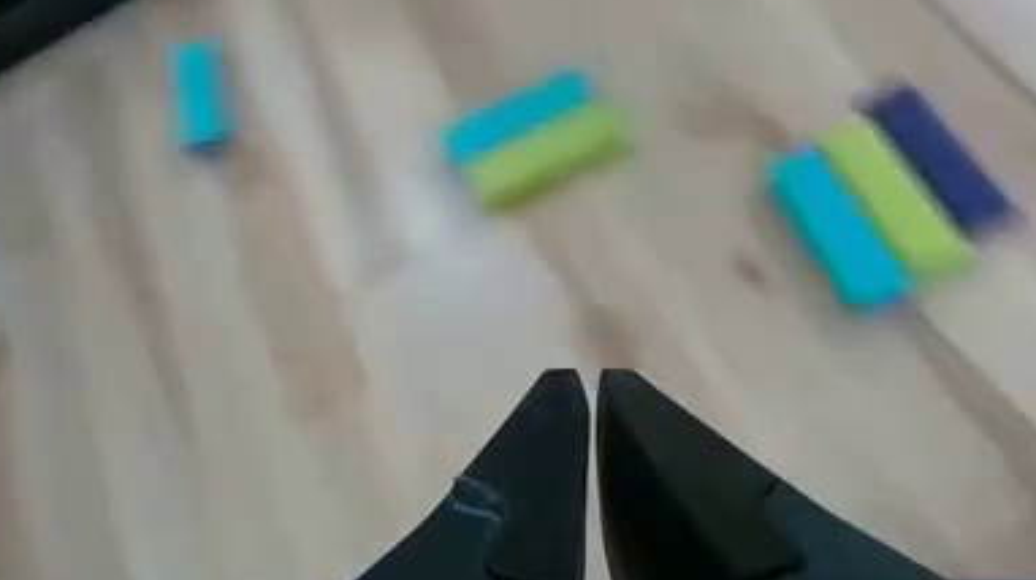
- the trio near (885, 204), width
Answer in centimetres.
- Roughly 7.8 centimeters.
- Compute the depth of the trio near (885, 204) in camera coordinates. Answer in centimetres.
- Roughly 35.6 centimeters.
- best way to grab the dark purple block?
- pinch across its narrow width, from above
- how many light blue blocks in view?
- There are three light blue blocks.
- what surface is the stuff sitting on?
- a light wood-grain surface
